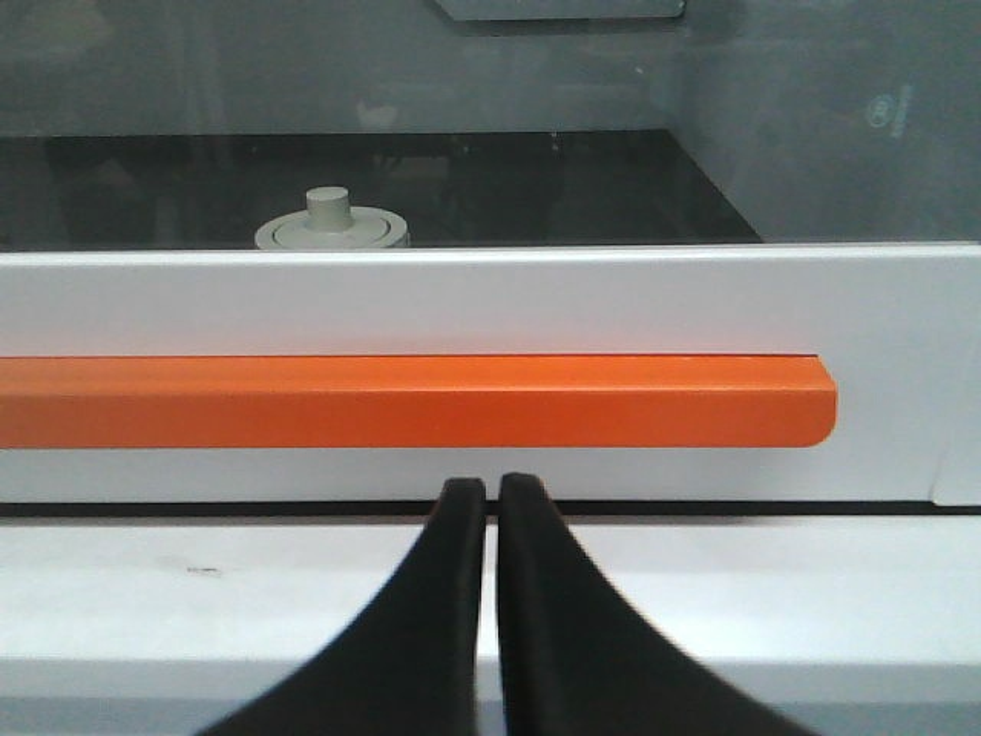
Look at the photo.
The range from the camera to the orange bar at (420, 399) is 0.23m.
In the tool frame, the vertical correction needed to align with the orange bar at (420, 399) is 0.03m down.
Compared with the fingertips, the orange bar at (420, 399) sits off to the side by 0.02m left.
